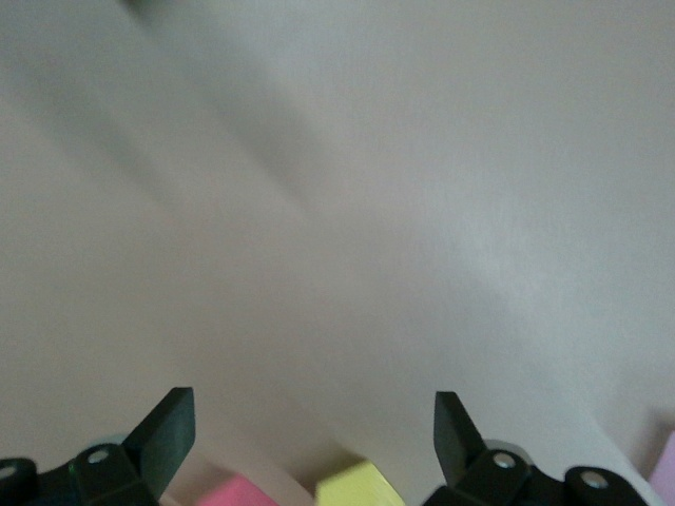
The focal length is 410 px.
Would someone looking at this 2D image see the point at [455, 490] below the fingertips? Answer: yes
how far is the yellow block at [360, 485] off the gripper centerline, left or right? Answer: right by 2.7 centimeters
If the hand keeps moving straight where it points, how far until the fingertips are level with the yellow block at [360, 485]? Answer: 17.9 centimeters
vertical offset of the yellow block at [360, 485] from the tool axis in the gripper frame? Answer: down by 15.4 centimeters
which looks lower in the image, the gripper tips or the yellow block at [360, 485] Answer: the yellow block at [360, 485]
